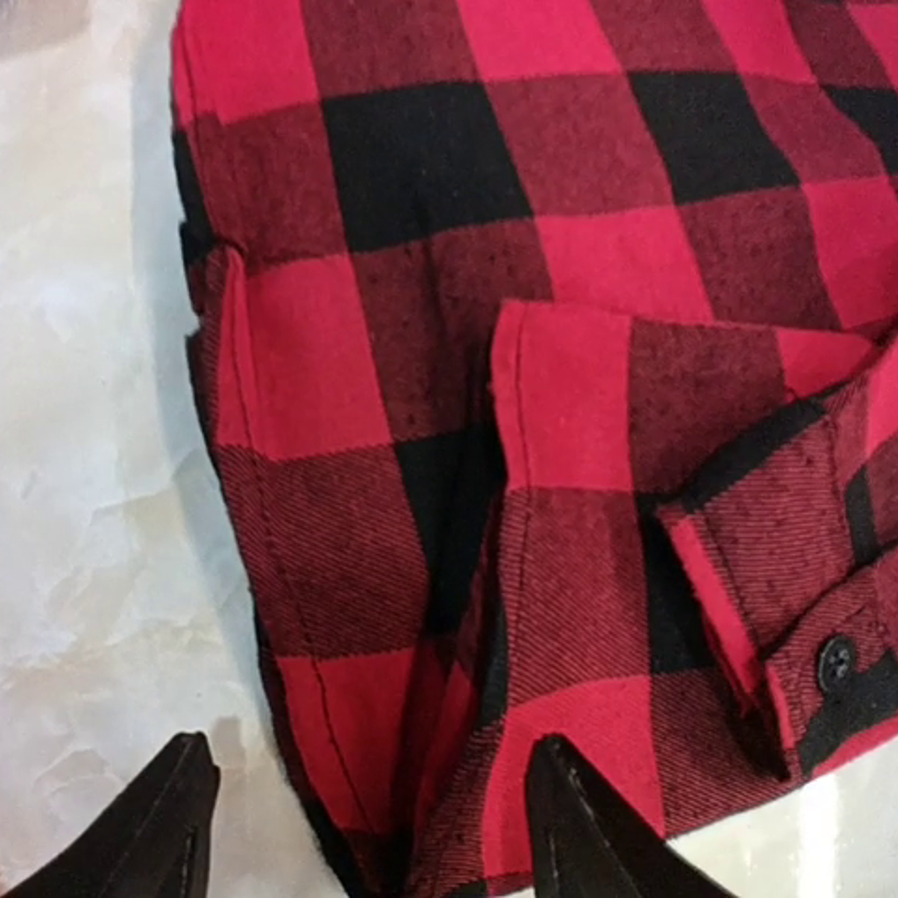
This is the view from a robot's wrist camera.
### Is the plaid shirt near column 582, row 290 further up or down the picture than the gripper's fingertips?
In the picture, the plaid shirt near column 582, row 290 appears further up.

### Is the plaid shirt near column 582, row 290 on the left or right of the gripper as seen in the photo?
Right, that's it.

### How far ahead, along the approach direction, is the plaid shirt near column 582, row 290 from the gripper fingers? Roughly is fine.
The plaid shirt near column 582, row 290: 7 centimetres.

